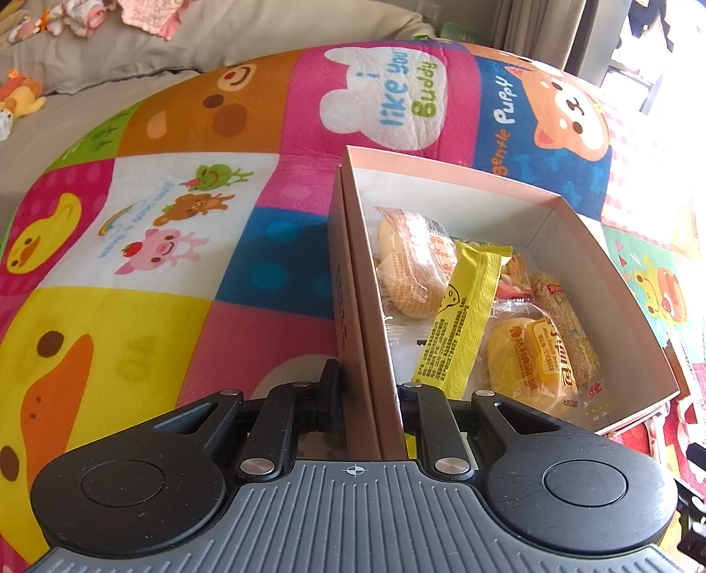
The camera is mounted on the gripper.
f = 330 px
From where the picture was taken, the pink open box at [569, 220] is about twenty-three centimetres away.
Between the spot at [628, 333] and the spot at [406, 17], the one closer to the camera is the spot at [628, 333].
In this photo, of the yellow bar at [463, 308] and the spot at [370, 131], the more distant one is the spot at [370, 131].
In this image, the depth of the spot at [98, 137] is roughly twenty-eight centimetres.
Judging by eye, the spot at [360, 127] is thirty centimetres from the camera.
The z-distance from the camera to the spot at [131, 73] is sixty-seven centimetres.
The camera is separated from the spot at [393, 263] by seventeen centimetres.
A straight line from the spot at [370, 131] to the yellow bar at [463, 308] would be twenty-three centimetres long.
